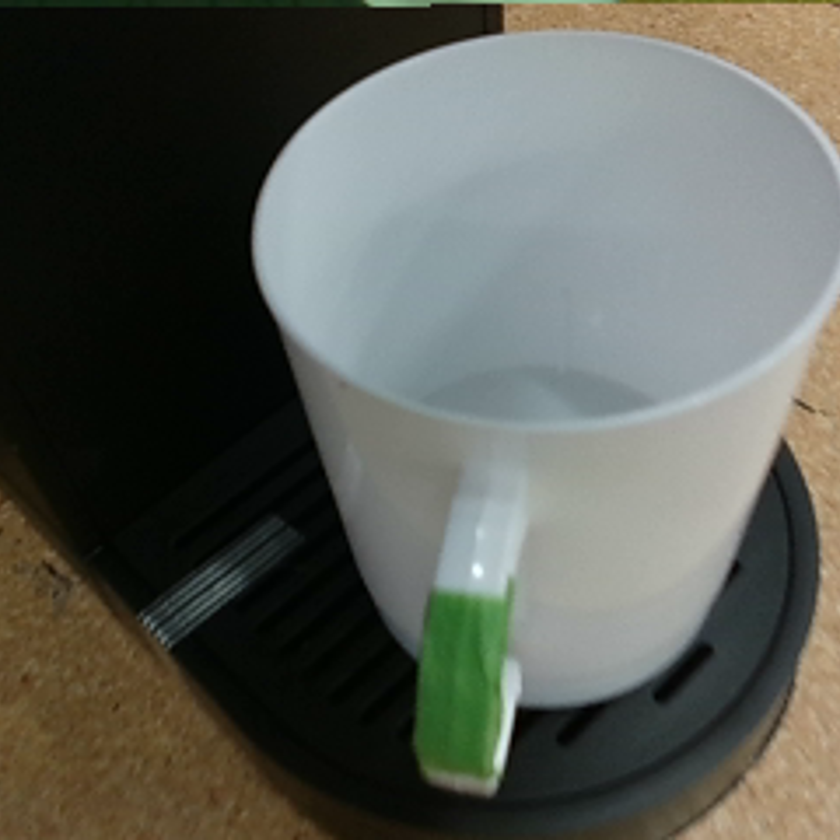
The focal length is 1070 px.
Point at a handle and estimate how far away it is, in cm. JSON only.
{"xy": [470, 684], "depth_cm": 10.9}
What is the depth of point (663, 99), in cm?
15.2
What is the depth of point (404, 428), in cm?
11.8
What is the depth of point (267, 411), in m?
0.221
